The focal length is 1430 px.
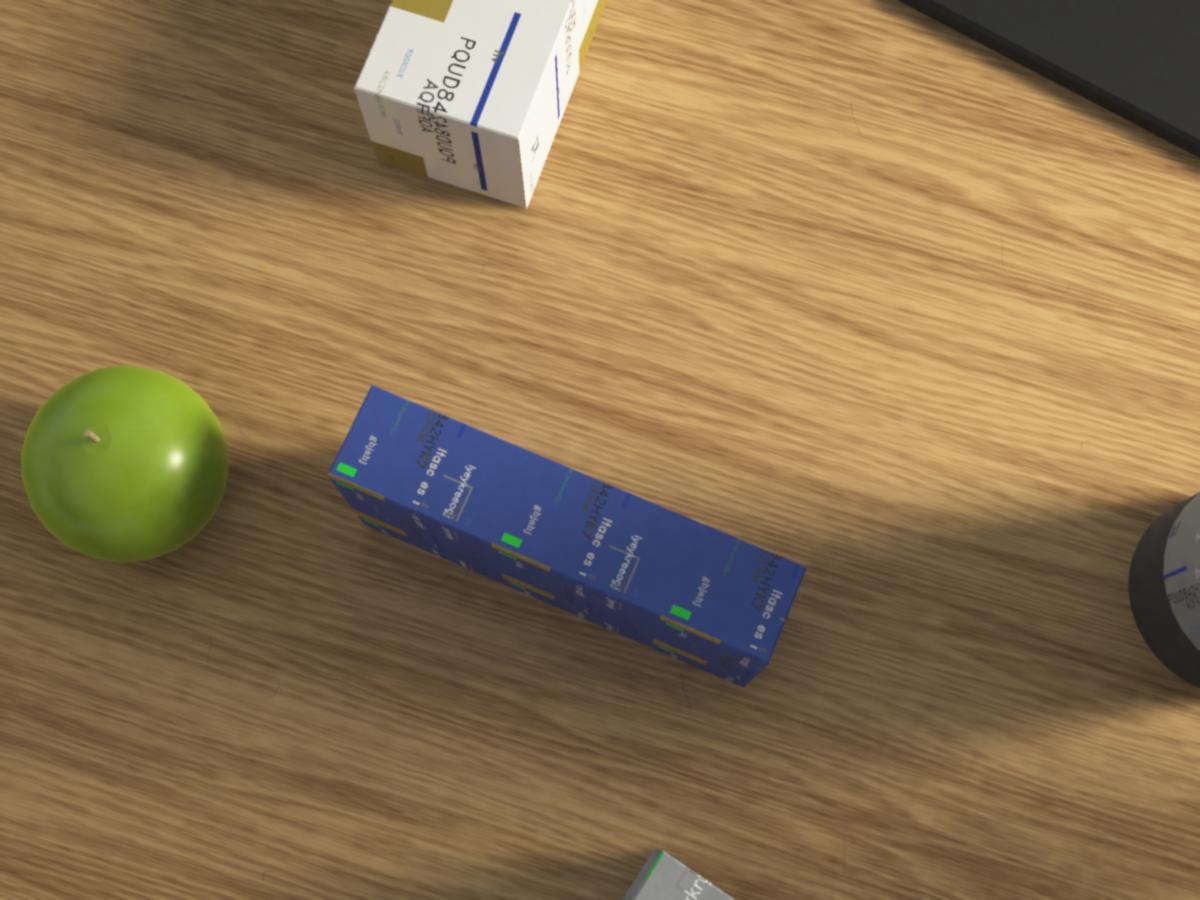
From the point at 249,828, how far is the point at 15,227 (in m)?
0.296

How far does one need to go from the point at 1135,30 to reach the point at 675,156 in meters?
0.225

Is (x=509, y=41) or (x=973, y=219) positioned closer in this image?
(x=509, y=41)

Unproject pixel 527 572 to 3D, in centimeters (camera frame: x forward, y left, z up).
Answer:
(55.6, 2.8, -4.8)

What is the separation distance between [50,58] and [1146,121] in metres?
0.518

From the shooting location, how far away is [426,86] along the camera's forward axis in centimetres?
60.2

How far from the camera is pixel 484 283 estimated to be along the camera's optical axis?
0.653 m

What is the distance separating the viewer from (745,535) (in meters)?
0.624

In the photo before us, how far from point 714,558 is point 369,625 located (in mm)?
168

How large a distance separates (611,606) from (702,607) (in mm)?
41

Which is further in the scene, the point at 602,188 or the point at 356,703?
the point at 602,188

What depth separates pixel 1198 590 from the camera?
54.9cm

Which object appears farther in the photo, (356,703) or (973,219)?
(973,219)

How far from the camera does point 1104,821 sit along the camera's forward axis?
0.593m

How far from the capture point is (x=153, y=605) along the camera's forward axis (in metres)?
0.615

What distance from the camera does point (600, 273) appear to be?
2.149 ft

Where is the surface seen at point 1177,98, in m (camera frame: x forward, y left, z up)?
(0.665, -0.269, 0.164)

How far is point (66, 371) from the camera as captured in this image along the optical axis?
2.106 feet

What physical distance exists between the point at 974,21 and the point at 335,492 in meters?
0.370

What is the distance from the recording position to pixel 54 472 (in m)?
0.557

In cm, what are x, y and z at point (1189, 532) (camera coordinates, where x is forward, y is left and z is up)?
(56.0, -23.1, -3.2)
